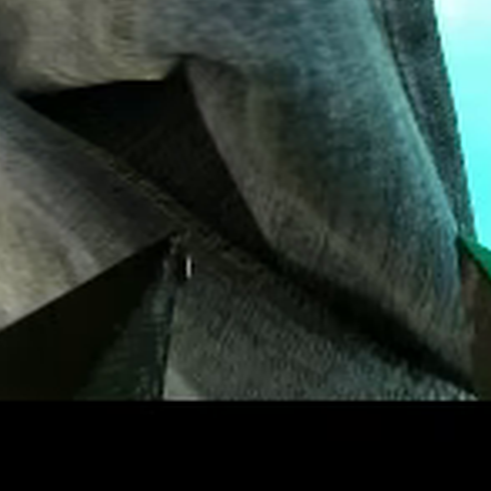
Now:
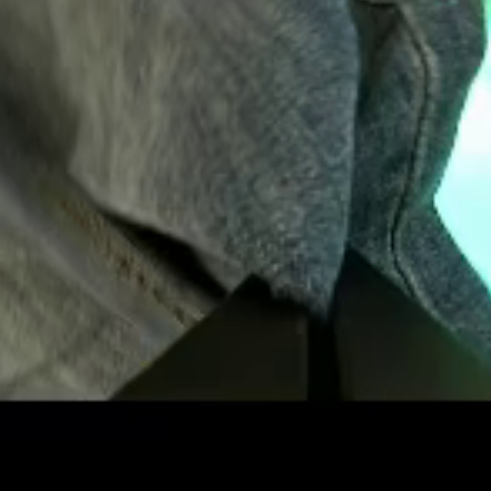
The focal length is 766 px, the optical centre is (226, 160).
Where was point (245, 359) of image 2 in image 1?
on the gripper
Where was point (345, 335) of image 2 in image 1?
on the gripper
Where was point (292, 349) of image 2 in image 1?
on the gripper
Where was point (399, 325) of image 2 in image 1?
on the gripper
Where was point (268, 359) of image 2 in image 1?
on the gripper
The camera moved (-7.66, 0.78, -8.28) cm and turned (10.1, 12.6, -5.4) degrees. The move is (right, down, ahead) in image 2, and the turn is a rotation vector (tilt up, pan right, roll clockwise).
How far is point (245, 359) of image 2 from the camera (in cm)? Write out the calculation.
Match in image 1: it moves with the camera, so can't triangulate
Depth by eye ≈ 10.7 cm
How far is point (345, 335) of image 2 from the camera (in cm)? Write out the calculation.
Match in image 1: it moves with the camera, so can't triangulate
Depth by eye ≈ 11.7 cm
